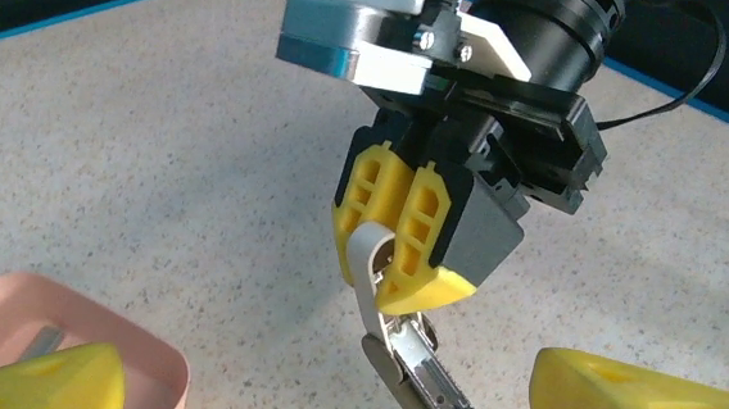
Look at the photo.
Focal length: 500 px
Give the two-axis move, ignoring depth, that centers the gripper on the stapler at pixel [428, 383]. Use centimeters. 4.9 centimeters to the right, 11.5 centimeters down.
How far ahead of the fingertips is the stapler at pixel [428, 383], measured along the gripper's pointing direction in centimeters? 10.1 centimeters.
